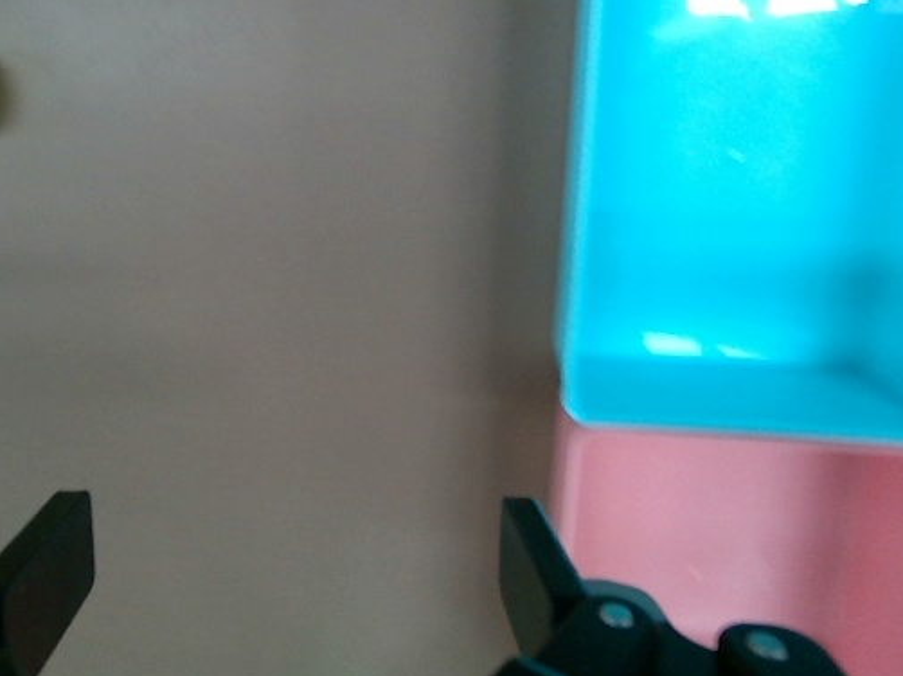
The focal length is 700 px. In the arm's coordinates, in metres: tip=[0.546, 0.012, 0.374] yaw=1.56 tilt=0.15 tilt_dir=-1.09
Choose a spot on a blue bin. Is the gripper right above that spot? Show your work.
Blue bin: pixel (742, 281)
Spot straight below the gripper: (395, 245)
Gap right in the image ≈ 0.249 m
Gap up in the image ≈ -0.024 m
Image right, in the arm's axes = (cos(yaw), sin(yaw)) = (cos(1.56), sin(1.56)) = (0.011, 1.000)
Image up, in the arm's axes = (-sin(yaw), cos(yaw)) = (-1.000, 0.011)
Move = gap right × image right + gap up × image up = 0.249 × (0.011, 1.000) + (-0.024) × (-1.000, 0.011) = (0.027, 0.249) m
Goal = tip + move = (0.546, 0.012) + (0.027, 0.249) = (0.573, 0.261) m
Distance to move = √(0.027² + 0.249²) = 0.250 m
Lined up (within 0.02 m)? 0.250 ≥ 0.02, so no
